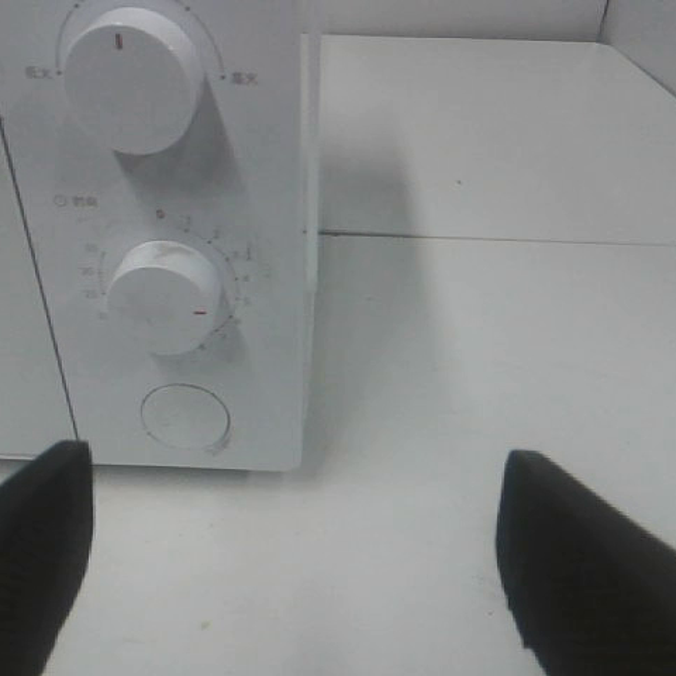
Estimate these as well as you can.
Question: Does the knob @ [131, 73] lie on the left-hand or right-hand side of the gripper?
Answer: left

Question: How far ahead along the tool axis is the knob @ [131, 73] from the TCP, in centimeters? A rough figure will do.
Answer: 10

